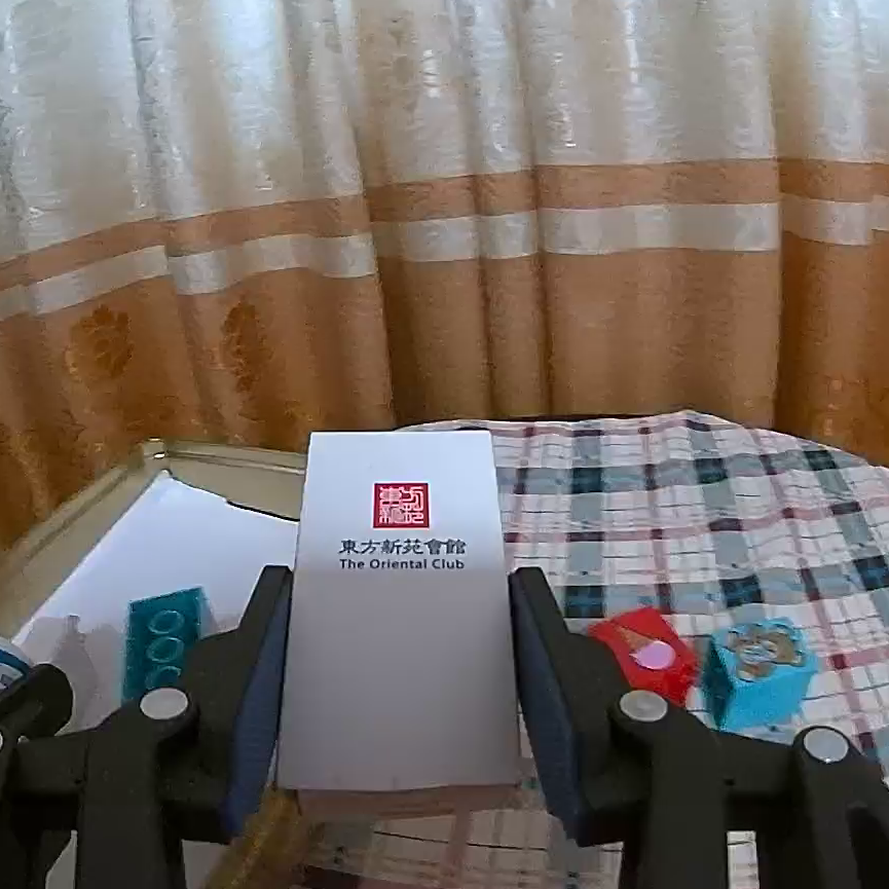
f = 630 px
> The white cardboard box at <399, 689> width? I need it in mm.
39 mm
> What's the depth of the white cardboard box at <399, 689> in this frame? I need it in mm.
101 mm
